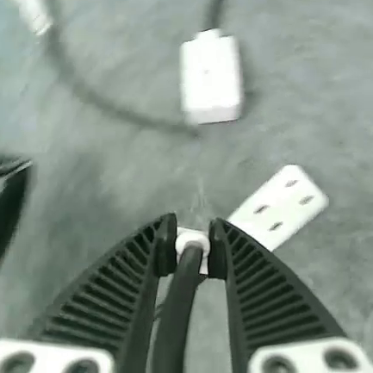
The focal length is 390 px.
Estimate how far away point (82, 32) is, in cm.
26.9
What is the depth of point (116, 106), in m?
0.254
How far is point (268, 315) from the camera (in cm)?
8.6
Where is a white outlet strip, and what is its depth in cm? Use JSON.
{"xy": [278, 205], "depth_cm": 23.1}
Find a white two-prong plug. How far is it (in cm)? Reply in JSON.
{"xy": [190, 245], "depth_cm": 12.3}
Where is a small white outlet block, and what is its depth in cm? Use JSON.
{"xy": [210, 77], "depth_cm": 22.5}
